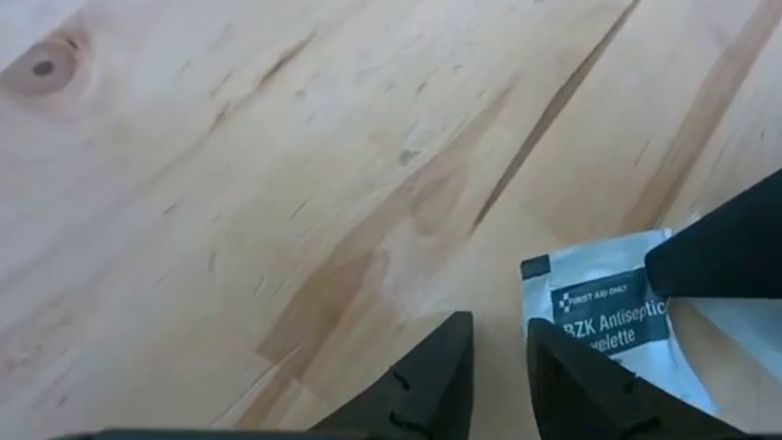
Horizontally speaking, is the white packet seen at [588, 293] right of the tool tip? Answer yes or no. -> yes
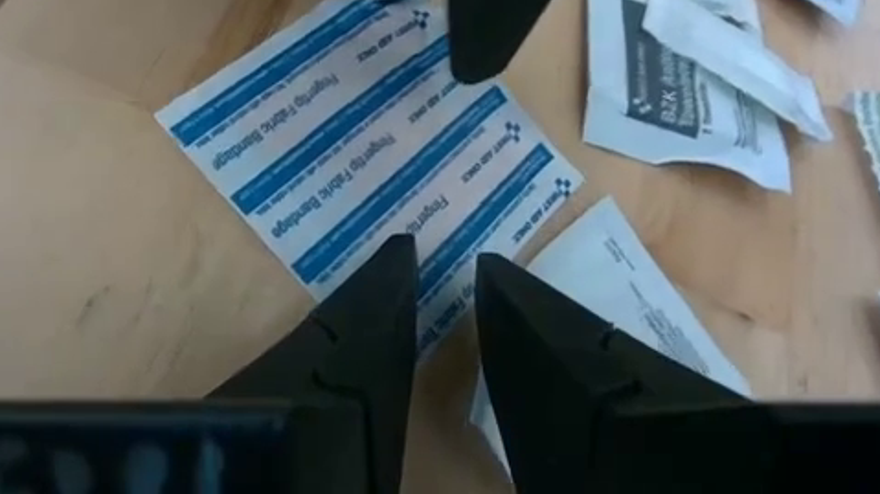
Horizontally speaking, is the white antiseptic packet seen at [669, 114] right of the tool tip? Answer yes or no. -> yes
